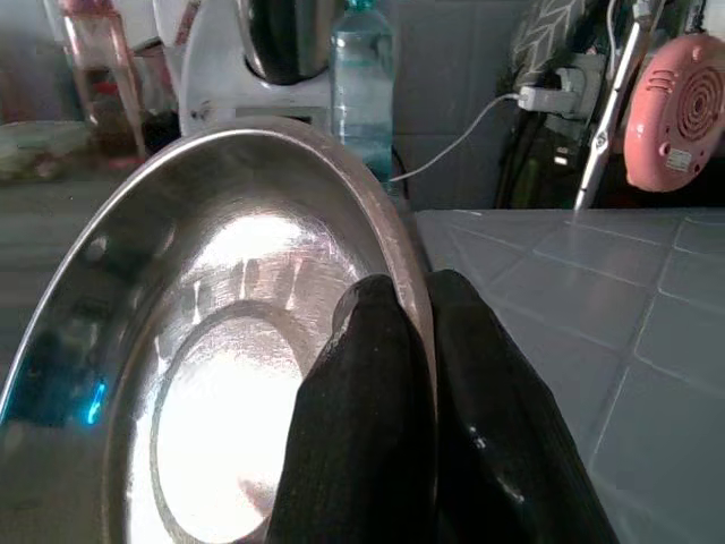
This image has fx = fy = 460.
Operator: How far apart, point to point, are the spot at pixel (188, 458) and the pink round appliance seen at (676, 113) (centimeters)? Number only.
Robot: 52.2
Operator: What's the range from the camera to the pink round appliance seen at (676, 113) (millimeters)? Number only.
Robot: 451
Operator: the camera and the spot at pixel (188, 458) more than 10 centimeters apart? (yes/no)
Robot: yes
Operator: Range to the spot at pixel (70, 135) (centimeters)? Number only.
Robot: 64.9
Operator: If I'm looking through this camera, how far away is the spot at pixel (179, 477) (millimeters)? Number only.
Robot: 150
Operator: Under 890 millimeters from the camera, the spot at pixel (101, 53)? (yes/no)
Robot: yes
